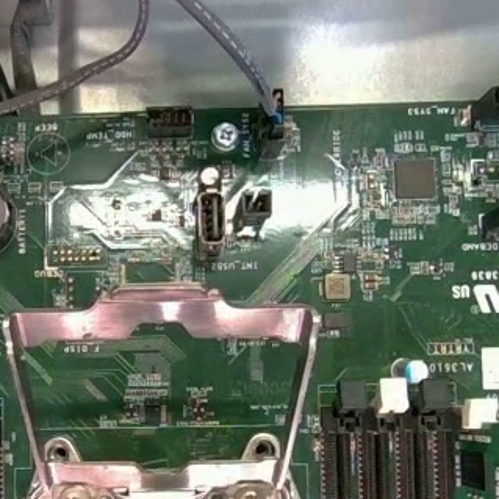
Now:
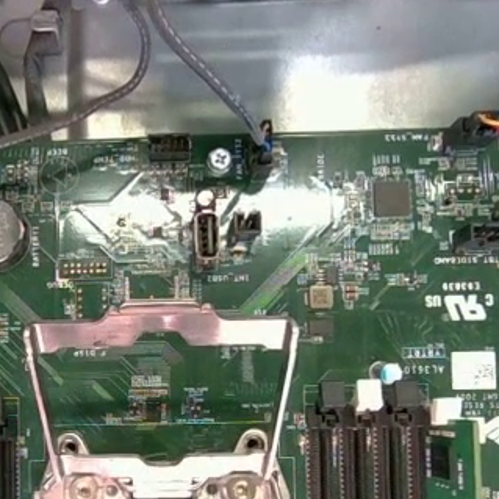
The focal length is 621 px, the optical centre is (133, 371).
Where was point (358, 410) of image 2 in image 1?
[381, 412]
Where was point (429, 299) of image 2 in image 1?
[456, 289]
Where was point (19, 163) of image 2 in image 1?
[4, 140]
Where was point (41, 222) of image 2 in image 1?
[28, 205]
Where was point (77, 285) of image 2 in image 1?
[68, 274]
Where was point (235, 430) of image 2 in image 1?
[242, 435]
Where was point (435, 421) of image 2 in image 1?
[468, 424]
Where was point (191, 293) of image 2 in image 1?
[194, 281]
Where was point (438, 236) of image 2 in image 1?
[466, 220]
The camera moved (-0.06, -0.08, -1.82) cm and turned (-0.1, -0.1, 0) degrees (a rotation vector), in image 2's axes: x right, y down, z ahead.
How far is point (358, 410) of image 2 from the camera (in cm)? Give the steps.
Same point in image 1: (381, 412)
Lens distortion: small
With the camera's turn undone = (381, 412) rotated by (0.1, 0.1, 0) degrees = (382, 411)
Shift in x = 382 - 358 = 24 px
Pixels from centre = 382 - 133 = 249 px
Depth = (focal length × move right - pixels from centre × move ahead) / shift = (621 × (-0.06) - 249 × (-1.82)) / 24 = (-37.26 - (-453.18)) / 24 = 415.92 / 24 = 17.3 cm
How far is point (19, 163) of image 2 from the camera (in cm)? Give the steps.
Same point in image 1: (4, 140)
Lens distortion: small
With the camera's turn undone = (4, 140) rotated by (0.1, 0.1, 0) degrees = (5, 139)
Shift in y = 139 - 163 = -24 px
Pixels from centre = 139 - 371 = -232 px
Depth = (focal length × move down - pixels from centre × move ahead) / shift = (621 × (-0.08) - (-232) × (-1.82)) / (-24) = (-49.68 - 422.24) / (-24) = -471.92 / (-24) = 19.7 cm
